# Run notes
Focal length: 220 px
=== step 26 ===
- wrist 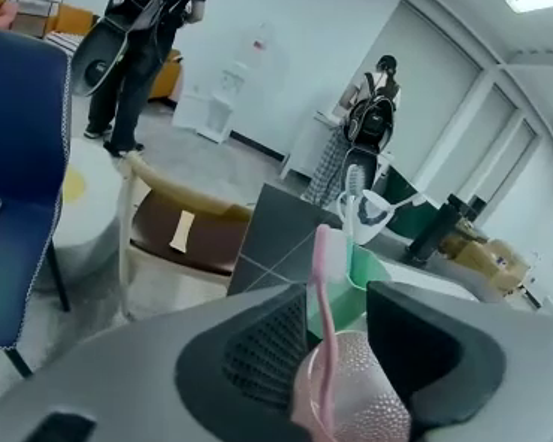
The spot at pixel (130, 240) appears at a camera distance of 62 cm.
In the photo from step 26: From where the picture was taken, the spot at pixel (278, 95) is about 229 cm away.
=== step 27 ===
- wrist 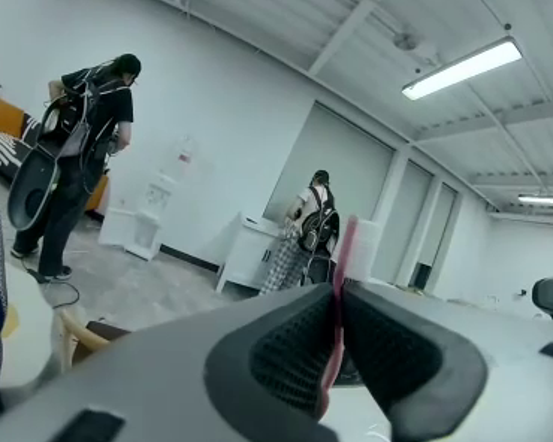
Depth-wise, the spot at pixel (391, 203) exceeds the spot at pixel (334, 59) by 98 cm.
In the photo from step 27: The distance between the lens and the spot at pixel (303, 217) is 208 cm.
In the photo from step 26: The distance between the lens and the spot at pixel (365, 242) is 42 cm.
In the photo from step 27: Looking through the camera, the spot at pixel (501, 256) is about 329 cm away.
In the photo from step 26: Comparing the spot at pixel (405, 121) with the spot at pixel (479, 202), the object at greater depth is the spot at pixel (479, 202).
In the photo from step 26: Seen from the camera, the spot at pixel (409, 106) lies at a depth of 227 cm.
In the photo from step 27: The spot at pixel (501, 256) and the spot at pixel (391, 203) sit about 305 cm from each other.
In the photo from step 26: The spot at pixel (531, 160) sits 219 cm from the camera.
